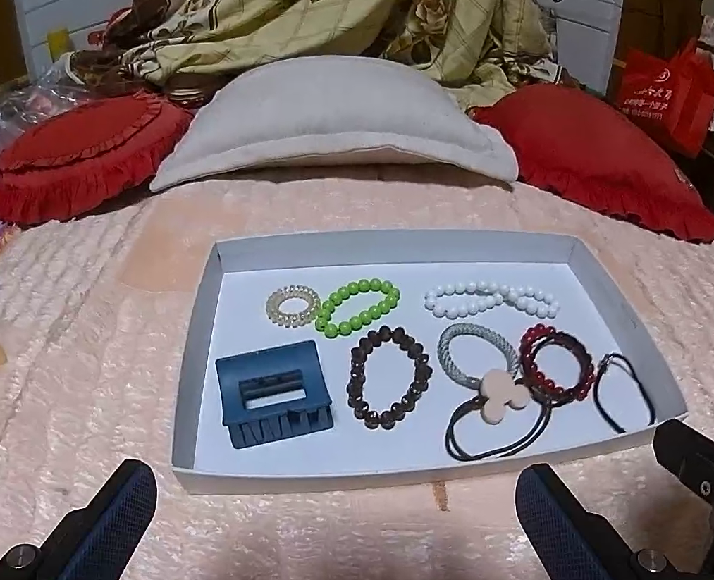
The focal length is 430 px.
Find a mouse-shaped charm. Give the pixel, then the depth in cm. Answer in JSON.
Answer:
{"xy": [500, 392], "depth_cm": 26.3}

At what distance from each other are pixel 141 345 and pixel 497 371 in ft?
0.847

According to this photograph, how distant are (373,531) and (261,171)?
16.88 inches

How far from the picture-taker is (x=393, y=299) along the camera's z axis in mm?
332

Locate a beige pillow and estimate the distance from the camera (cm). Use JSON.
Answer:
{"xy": [335, 122], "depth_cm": 46.6}

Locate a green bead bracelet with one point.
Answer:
(357, 307)

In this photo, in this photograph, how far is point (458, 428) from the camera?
255mm

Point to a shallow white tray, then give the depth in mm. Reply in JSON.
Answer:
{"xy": [546, 242], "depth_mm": 383}

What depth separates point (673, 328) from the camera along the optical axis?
0.338 m

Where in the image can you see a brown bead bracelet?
[389,378]

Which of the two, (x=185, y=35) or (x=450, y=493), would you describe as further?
(x=185, y=35)

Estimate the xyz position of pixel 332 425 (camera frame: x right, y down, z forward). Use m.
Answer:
(-0.015, 0.081, 0.252)

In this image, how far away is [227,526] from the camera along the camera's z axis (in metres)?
0.202

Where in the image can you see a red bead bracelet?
[557,366]

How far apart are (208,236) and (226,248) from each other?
6.9 cm

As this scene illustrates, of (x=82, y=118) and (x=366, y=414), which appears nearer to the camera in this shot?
(x=366, y=414)

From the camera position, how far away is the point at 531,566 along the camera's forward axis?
7.34 inches

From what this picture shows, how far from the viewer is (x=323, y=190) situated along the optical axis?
479mm

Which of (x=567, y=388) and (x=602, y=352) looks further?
(x=602, y=352)

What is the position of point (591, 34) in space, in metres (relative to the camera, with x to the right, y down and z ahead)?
(0.712, -0.807, 1.022)

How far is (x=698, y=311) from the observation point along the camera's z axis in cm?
36.1

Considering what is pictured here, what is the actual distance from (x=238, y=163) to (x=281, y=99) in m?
0.096

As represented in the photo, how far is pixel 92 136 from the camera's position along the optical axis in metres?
0.465
